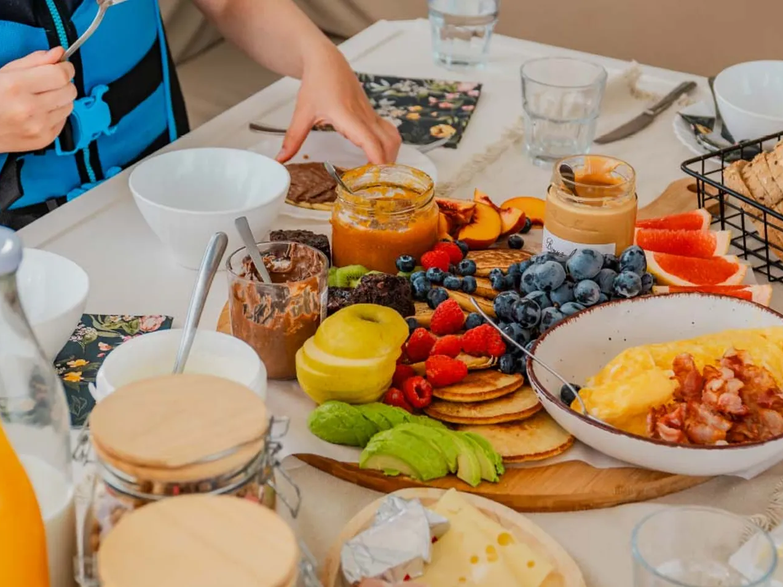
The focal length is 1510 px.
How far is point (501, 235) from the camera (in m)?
1.424
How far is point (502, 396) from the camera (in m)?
1.166
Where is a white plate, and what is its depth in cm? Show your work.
Location: (337, 157)
Opposite edges: (247, 149), (431, 161)
Size in pixels = sqrt((431 - 247)^2 + (161 - 149)^2) = 184 px
Physical size ≈ 19.2 cm
Distance = focal length * physical size / size in pixels = 1510 * 19.2 / 184 = 157.6 cm
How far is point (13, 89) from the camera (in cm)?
129.4
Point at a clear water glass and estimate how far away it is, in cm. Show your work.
Location: (700, 549)
Opposite edges: (631, 546), (775, 554)
Size in pixels = sqrt((775 - 631)^2 + (554 - 546)^2) = 144 px
Physical size ≈ 9.2 cm
Distance = focal length * physical size / size in pixels = 1510 * 9.2 / 144 = 96.5 cm
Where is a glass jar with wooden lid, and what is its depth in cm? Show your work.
Location: (176, 450)
Opposite edges: (95, 475), (285, 421)
Size in pixels = sqrt((285 - 95)^2 + (475 - 421)^2) = 198 px
Physical size ≈ 10.8 cm
Distance = focal length * physical size / size in pixels = 1510 * 10.8 / 198 = 82.4 cm
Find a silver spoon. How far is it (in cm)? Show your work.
Location: (200, 295)
Opposite edges: (176, 373), (220, 232)
Size in pixels = sqrt((220 - 176)^2 + (373 - 232)^2) = 148 px
Physical size ≈ 10.9 cm
Distance = focal length * physical size / size in pixels = 1510 * 10.9 / 148 = 111.2 cm
